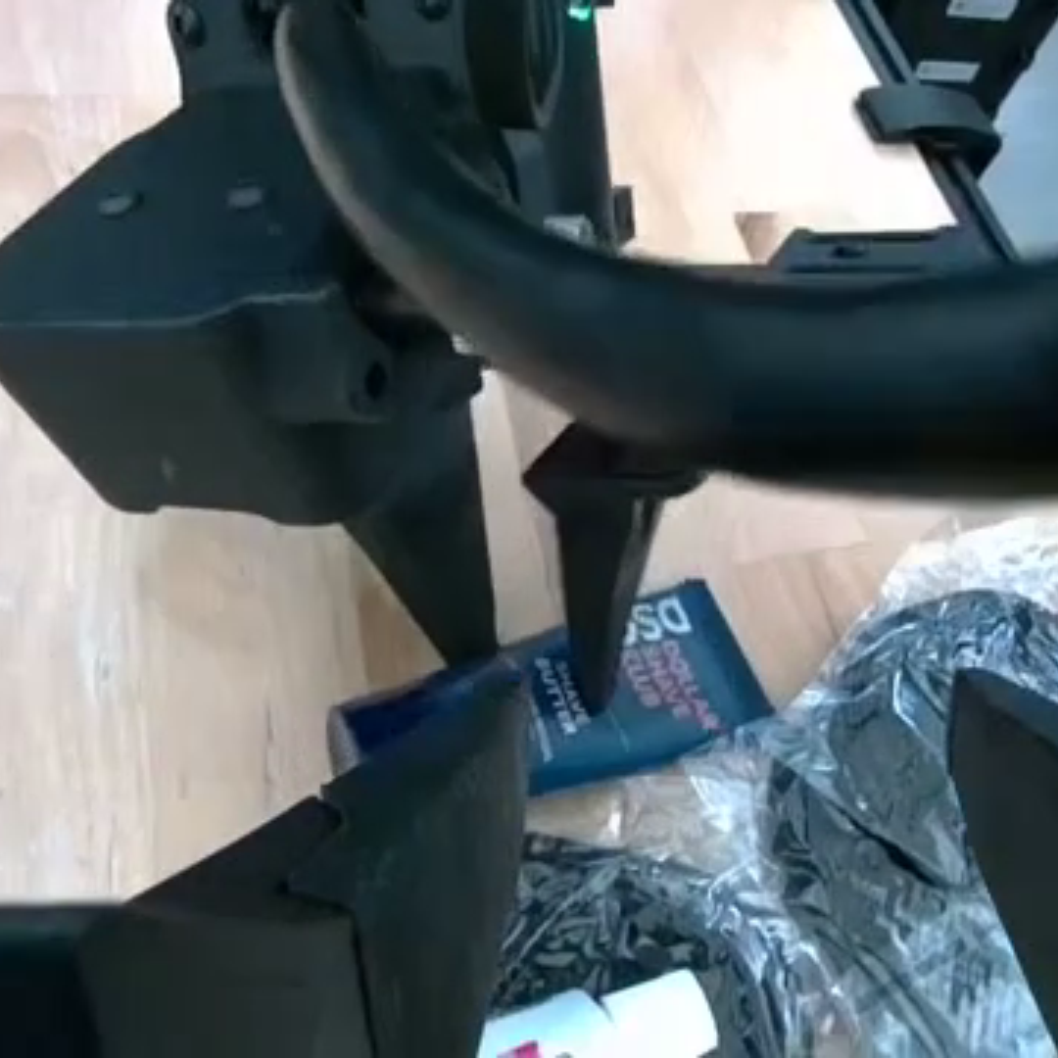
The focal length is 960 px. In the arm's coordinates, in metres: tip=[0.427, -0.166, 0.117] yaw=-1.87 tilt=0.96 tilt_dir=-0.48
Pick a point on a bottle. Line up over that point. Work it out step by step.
Bottle: pixel (668, 1003)
Going straight down, the gripper lands at: (579, 903)
Error right in the picture ~ 0.017 m
Error up in the picture ~ -0.018 m
Picture right, in the arm's axes = (cos(yaw), sin(yaw)) = (cos(-1.87), sin(-1.87)) = (-0.295, -0.956)
Picture up, in the arm's axes = (-sin(yaw), cos(yaw)) = (0.956, -0.295)
Move = error right * picture right + error up * picture up = 0.017 * (-0.295, -0.956) + (-0.018) * (0.956, -0.295) = (-0.022, -0.011) m
Goal = tip + move = (0.427, -0.166) + (-0.022, -0.011) = (0.405, -0.177) m
Distance to move = sqrt((-0.022)**2 + (-0.011)**2) = 0.025 m
Lined up to begin with (within 0.02 m)? 0.025 >= 0.02, so no
